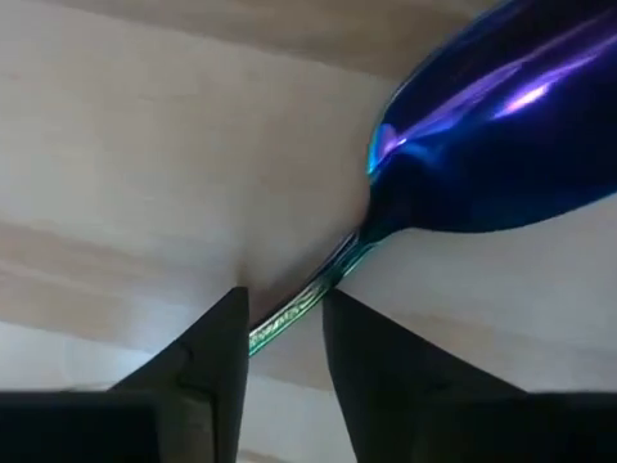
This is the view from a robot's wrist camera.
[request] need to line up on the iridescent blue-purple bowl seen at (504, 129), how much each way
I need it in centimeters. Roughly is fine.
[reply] 4 centimeters right; 5 centimeters up
